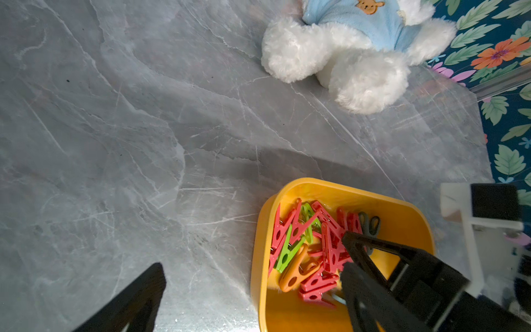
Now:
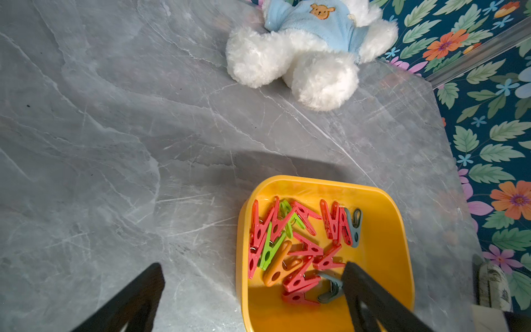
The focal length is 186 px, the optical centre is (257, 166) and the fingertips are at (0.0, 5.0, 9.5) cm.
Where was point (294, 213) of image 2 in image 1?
[316, 218]
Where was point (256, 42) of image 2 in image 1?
[297, 34]
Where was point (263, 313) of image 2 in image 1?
[275, 317]
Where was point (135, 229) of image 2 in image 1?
[158, 214]
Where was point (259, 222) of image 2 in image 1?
[279, 223]
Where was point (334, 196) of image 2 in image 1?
[360, 205]
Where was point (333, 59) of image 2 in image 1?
[382, 59]
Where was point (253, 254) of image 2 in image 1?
[270, 254]
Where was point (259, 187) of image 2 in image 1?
[286, 188]
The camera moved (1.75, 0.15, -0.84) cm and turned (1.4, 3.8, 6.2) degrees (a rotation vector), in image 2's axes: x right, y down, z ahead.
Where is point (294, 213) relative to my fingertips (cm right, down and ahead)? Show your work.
In image 1: (316, 218)
Lens distortion: small
Without the rotation = (316, 218) rotated by (-1.4, -3.8, -6.2) degrees = (308, 216)
Shift in x = 308 - 294 = 14 px
Pixels from centre = 308 - 257 = 51 px
Depth = (focal length * move right - pixels from centre * move ahead) / shift = (186 * 1.75 - 51 * (-0.84)) / 14 = (325.5 - (-42.84)) / 14 = 368.34 / 14 = 26.3 cm
Right of the camera: about 5.3 cm
Down from the camera: about 6.2 cm
From the fingertips = (right, down, depth) - fingertips = (5.3, 6.2, 26.3) - (0.0, 5.0, 9.5) = (5.3, 1.2, 16.8) cm
Between the fingers? no
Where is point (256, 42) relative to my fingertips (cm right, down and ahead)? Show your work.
In image 1: (297, 34)
Lens distortion: small
Without the rotation = (297, 34) rotated by (-1.4, -3.8, -6.2) degrees = (270, 39)
Shift in x = 270 - 256 = 14 px
Pixels from centre = 270 - 257 = 13 px
Depth = (focal length * move right - pixels from centre * move ahead) / shift = (186 * 1.75 - 13 * (-0.84)) / 14 = (325.5 - (-10.92)) / 14 = 336.42 / 14 = 24.0 cm
Right of the camera: about 0.0 cm
Down from the camera: about -15.0 cm
From the fingertips = (right, down, depth) - fingertips = (0.0, -15.0, 24.0) - (0.0, 5.0, 9.5) = (0.0, -20.0, 14.5) cm
Between the fingers? no
